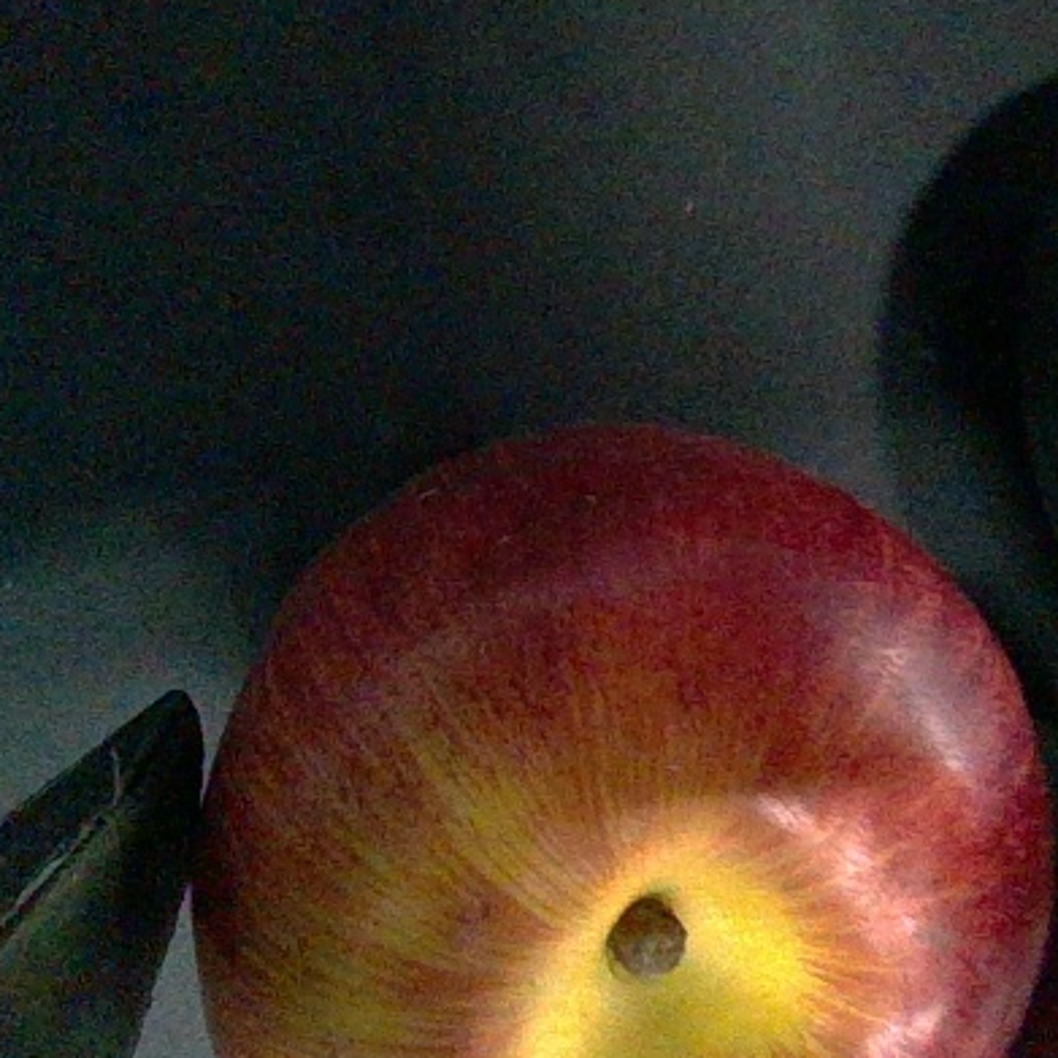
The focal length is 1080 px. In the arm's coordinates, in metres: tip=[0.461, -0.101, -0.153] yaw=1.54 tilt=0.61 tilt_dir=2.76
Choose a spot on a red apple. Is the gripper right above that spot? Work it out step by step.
Red apple: pixel (626, 783)
Spot straight below the gripper: (640, 739)
Gap right in the image ≈ -0.010 m
Gap up in the image ≈ 0.002 m
Image right, in the arm's axes = (cos(yaw), sin(yaw)) = (cos(1.54), sin(1.54)) = (0.031, 1.000)
Image up, in the arm's axes = (-sin(yaw), cos(yaw)) = (-1.000, 0.031)
Move = gap right × image right + gap up × image up = -0.010 × (0.031, 1.000) + 0.002 × (-1.000, 0.031) = (-0.002, -0.010) m
Target = tip + move = (0.461, -0.101) + (-0.002, -0.010) = (0.459, -0.111) m
Length of the move = √((-0.002)² + (-0.010)²) = 0.010 m
Lined up (within 0.02 m)? 0.010 < 0.02, so yes
